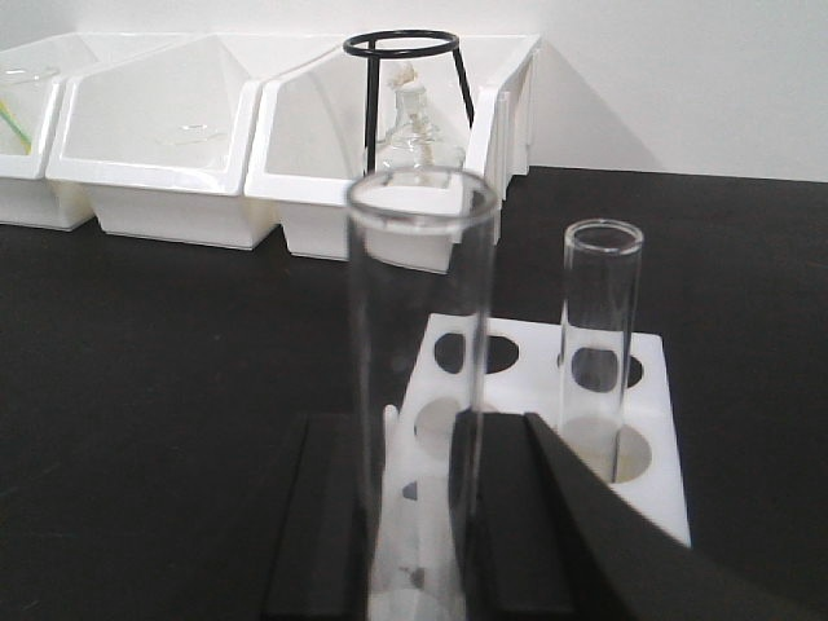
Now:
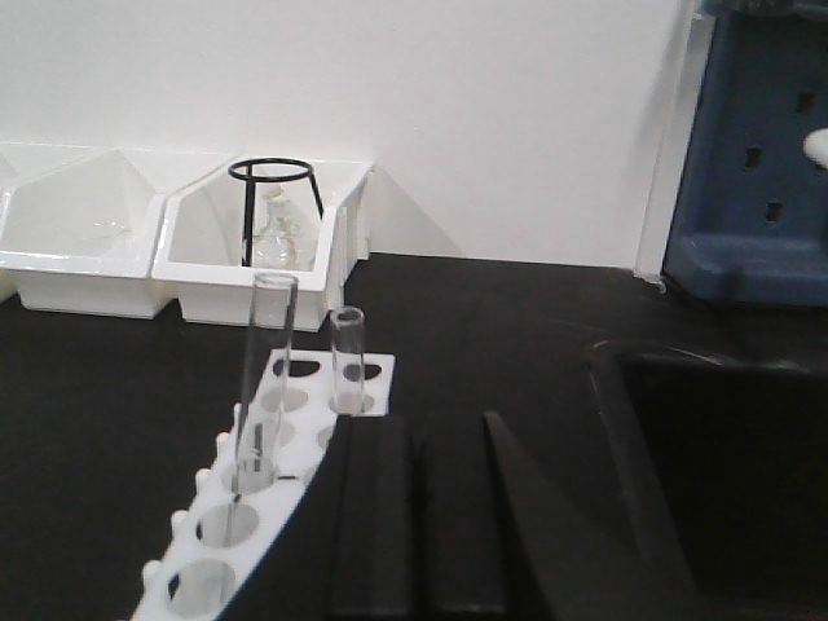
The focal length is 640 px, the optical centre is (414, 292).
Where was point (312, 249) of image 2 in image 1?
[455, 158]
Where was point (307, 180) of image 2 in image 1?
[450, 56]
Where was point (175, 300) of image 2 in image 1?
[279, 227]
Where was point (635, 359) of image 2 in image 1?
out of view
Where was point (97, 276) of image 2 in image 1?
[178, 192]
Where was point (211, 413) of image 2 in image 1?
[317, 394]
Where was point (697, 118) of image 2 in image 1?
out of view
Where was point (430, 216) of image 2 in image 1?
[616, 113]
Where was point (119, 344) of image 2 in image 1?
[207, 284]
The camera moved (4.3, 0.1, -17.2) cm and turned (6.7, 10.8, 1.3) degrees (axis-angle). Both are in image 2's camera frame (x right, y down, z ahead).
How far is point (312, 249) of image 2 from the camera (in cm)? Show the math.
In image 1: (455, 158)
Lens distortion: small
With the camera's turn undone = (455, 158) rotated by (-6.7, -10.8, -1.3) degrees = (332, 235)
Shift in x = 332 - 312 = 20 px
Pixels from centre = 332 - 414 = -82 px
Depth = (focal length · move right - pixels from centre · move ahead) / shift = (640 · 4.3 - (-82) · (-17.2)) / 20 = (2752 - 1410.4) / 20 = 1341.6 / 20 = 67.1 cm
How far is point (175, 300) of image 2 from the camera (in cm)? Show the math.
In image 1: (279, 227)
Lens distortion: small
With the camera's turn undone = (279, 227) rotated by (-6.7, -10.8, -1.3) degrees = (146, 305)
Shift in x = 146 - 175 = -29 px
Pixels from centre = 146 - 414 = -268 px
Depth = (focal length · move right - pixels from centre · move ahead) / shift = (640 · 4.3 - (-268) · (-17.2)) / (-29) = (2752 - 4609.6) / (-29) = -1857.6 / (-29) = 64.1 cm
